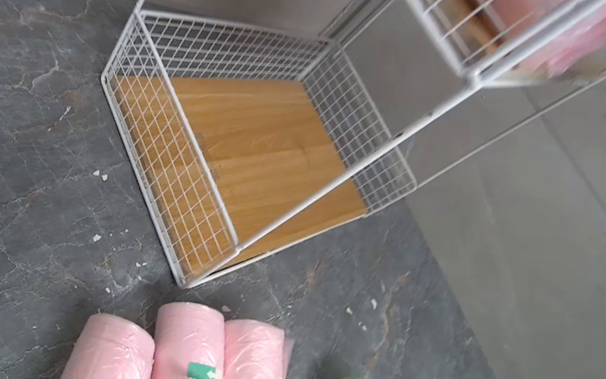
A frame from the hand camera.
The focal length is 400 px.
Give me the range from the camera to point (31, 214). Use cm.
24.1 centimetres
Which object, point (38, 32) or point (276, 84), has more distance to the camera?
Point (276, 84)
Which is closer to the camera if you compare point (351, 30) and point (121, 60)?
Point (121, 60)
